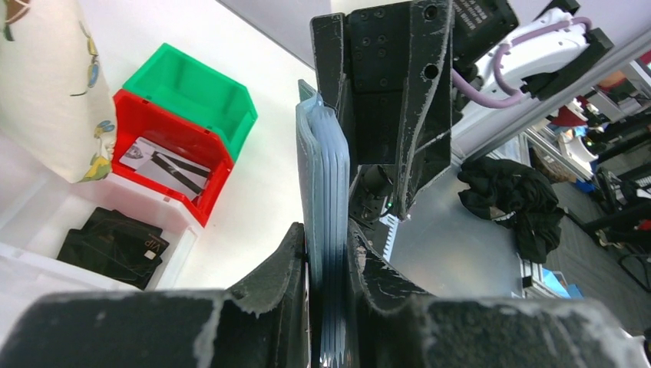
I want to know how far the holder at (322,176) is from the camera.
4.0 inches or so.
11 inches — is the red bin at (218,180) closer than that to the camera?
No.
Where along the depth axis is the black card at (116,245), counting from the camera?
It's about 16.2 inches away.
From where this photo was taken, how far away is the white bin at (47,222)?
Looks like 15.5 inches.
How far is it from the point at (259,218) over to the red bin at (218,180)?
Approximately 3.7 inches.
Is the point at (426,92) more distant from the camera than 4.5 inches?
Yes.
